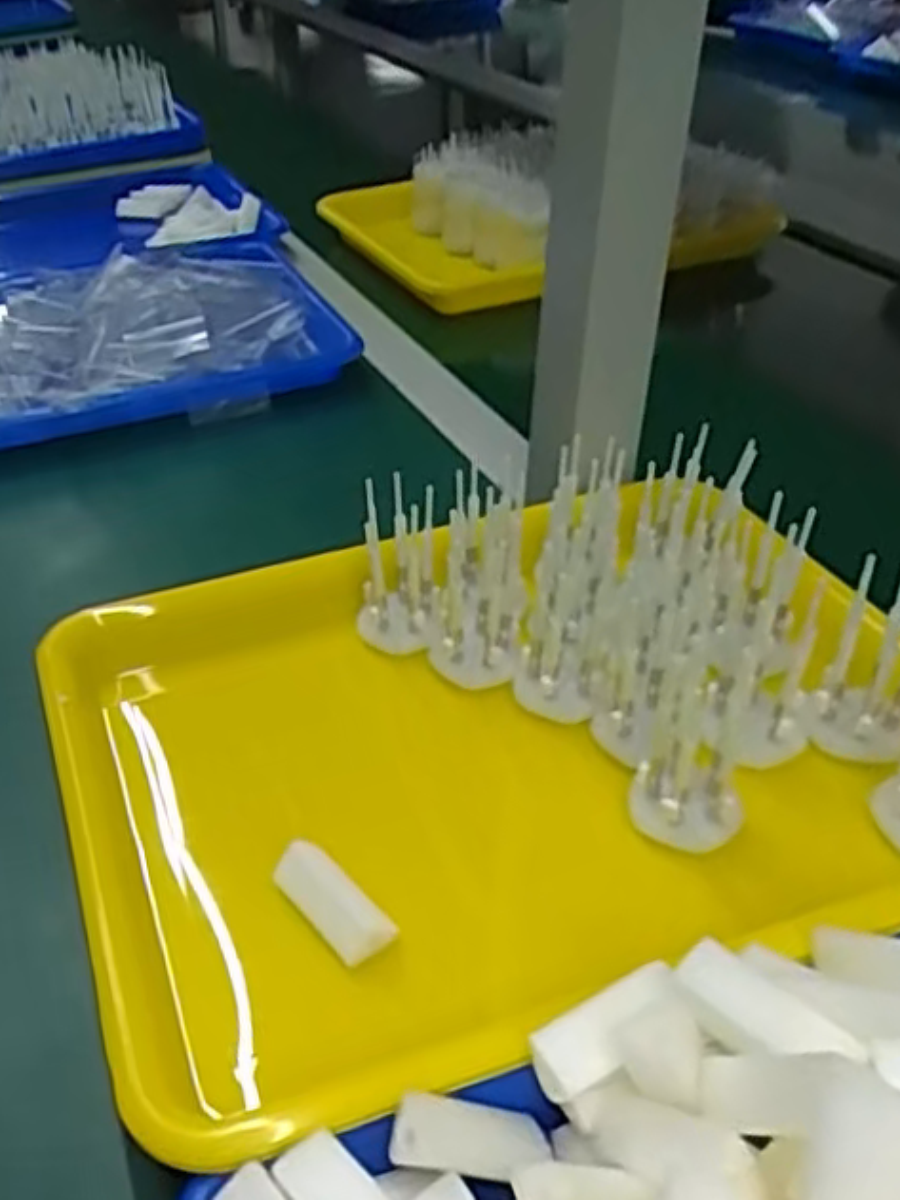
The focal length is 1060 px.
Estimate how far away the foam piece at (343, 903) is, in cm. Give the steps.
Opposite edges: (282, 853), (378, 953)
Actual size ≈ 4.7 cm
Size in pixels = sqrt((378 - 282)^2 + (953 - 853)^2) = 139 px
Depth = focal length * actual size / size in pixels = 1060 * 4.7 / 139 = 35.8 cm
